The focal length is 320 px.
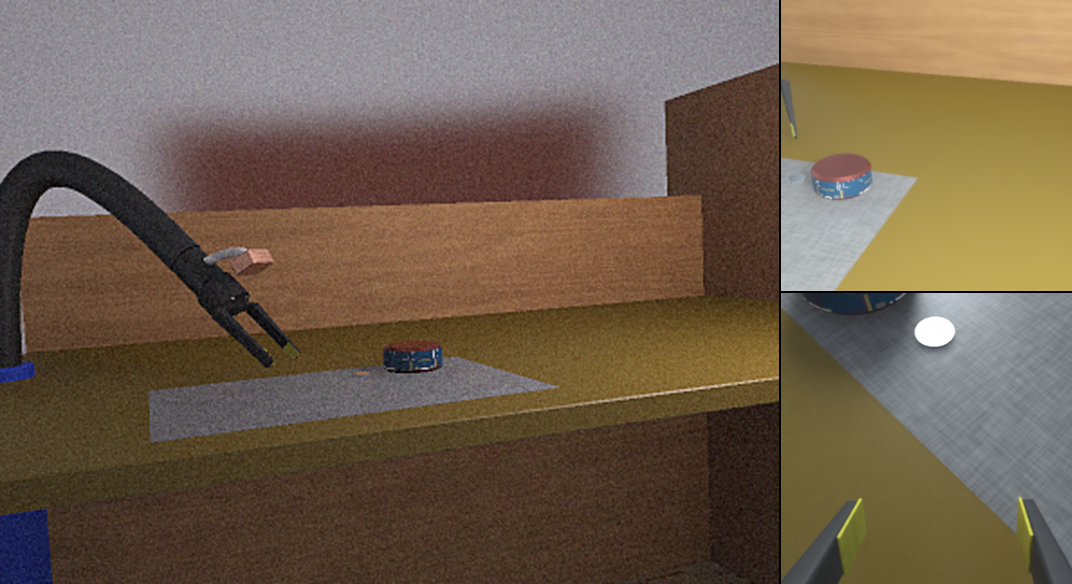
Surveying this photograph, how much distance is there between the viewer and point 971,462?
0.162m

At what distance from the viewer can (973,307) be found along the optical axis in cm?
21.2

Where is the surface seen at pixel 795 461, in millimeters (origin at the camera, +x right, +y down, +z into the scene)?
(-66, 12, 173)

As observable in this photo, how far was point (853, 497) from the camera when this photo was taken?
0.161 metres

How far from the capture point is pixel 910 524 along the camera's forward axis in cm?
15.2

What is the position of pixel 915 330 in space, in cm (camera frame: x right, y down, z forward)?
(-0.7, -6.9, 20.5)

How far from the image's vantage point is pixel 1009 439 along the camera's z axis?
0.541ft

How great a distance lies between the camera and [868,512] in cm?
15.7

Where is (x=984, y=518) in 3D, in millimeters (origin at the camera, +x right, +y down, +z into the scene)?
(27, 38, 148)

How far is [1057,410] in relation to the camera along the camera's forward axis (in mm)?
170

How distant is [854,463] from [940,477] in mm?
45

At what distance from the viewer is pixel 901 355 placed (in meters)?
0.199

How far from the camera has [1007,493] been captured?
15.2 centimetres
